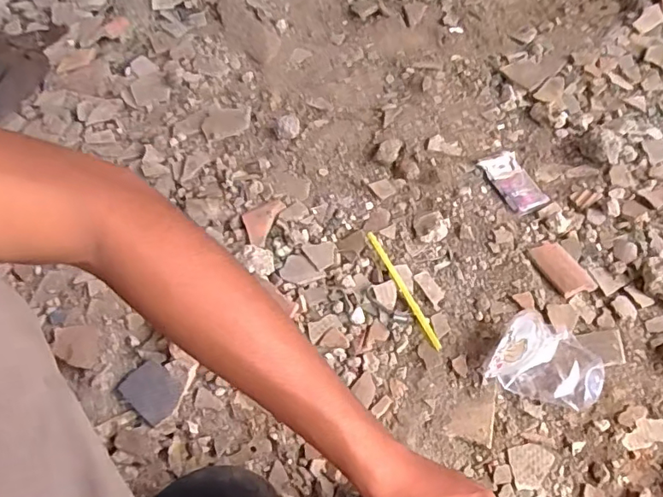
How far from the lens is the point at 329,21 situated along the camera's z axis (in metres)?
1.09

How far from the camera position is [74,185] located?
30.3 centimetres

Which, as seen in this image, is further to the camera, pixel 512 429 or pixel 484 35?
pixel 484 35

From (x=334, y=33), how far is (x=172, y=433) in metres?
0.79

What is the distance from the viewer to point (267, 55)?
105.9cm

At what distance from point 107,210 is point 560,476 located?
523 millimetres

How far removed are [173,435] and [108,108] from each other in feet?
2.12

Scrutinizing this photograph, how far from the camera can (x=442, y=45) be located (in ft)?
3.32

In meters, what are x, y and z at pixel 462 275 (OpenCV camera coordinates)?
(0.184, 0.039, 0.708)

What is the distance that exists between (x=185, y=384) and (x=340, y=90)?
1.899 ft

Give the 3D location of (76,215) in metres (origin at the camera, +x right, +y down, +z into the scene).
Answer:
(-0.130, -0.015, 0.296)

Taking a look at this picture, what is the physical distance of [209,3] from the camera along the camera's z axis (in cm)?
116.7

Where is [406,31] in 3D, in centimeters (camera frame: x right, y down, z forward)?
(15.1, -41.8, 104.1)

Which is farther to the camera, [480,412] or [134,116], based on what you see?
[134,116]

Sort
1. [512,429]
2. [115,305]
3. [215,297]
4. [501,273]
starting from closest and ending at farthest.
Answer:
[215,297], [512,429], [501,273], [115,305]

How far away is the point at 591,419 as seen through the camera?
0.56 meters

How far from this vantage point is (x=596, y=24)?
0.99 metres

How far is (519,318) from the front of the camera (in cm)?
61.0

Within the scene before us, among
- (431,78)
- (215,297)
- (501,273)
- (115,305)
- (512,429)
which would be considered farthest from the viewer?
(431,78)

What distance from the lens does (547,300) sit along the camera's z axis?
65.4 cm

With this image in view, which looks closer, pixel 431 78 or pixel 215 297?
pixel 215 297

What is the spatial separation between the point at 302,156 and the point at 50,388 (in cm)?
63.1

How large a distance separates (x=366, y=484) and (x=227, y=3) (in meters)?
1.06
